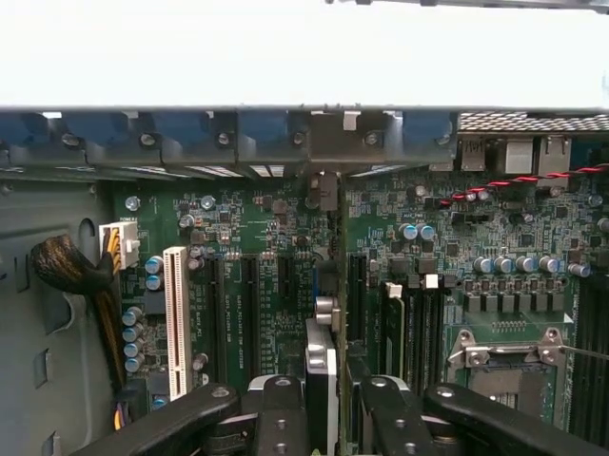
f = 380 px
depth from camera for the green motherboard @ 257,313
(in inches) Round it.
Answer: approx. 9 inches
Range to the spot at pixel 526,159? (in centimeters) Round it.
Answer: approx. 19 centimeters
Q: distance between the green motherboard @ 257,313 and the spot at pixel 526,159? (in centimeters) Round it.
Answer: approx. 17 centimeters
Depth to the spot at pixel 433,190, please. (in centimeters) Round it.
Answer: approx. 22 centimeters
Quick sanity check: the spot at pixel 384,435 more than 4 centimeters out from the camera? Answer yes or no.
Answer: yes
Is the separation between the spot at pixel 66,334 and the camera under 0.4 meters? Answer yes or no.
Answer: yes
